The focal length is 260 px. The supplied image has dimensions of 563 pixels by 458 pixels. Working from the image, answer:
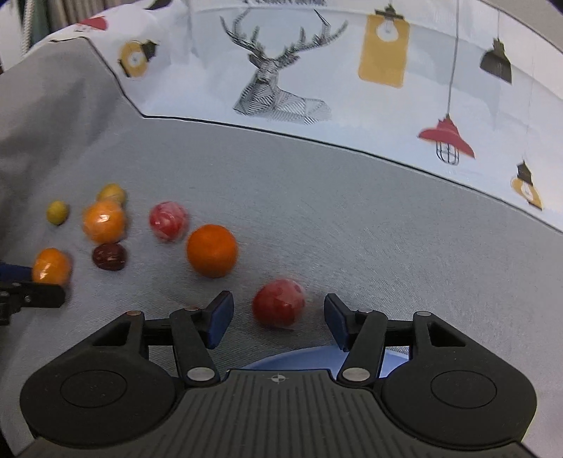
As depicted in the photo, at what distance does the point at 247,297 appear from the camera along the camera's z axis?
177 millimetres

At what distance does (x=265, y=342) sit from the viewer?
15.8 centimetres

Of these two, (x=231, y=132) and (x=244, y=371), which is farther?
(x=231, y=132)

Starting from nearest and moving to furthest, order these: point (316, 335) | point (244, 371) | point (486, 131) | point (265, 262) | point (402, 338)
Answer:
point (244, 371)
point (402, 338)
point (316, 335)
point (265, 262)
point (486, 131)

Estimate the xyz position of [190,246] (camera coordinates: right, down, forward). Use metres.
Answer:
(-0.062, 0.007, 0.178)

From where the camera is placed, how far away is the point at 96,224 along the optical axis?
17.8cm

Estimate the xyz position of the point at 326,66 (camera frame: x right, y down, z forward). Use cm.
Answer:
(6.3, -23.0, 29.9)

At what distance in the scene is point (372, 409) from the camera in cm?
4.5

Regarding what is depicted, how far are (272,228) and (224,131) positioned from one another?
6.00 inches

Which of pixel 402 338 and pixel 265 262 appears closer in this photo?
pixel 402 338

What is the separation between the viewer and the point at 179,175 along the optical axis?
0.809ft

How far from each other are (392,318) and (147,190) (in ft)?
0.797

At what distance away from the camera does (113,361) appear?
0.054 metres

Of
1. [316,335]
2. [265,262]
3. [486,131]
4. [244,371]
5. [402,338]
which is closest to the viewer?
[244,371]

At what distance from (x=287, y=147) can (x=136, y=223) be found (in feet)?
0.556

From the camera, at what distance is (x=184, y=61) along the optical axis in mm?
356

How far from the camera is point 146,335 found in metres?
0.082

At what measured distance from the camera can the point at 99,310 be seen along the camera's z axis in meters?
0.165

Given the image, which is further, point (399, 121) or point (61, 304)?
point (399, 121)

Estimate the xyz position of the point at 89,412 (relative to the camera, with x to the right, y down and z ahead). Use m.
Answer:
(-0.040, 0.037, 0.035)

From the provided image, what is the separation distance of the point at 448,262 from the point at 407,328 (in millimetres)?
139

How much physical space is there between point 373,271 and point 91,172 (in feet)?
1.055

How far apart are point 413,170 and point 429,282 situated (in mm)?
130
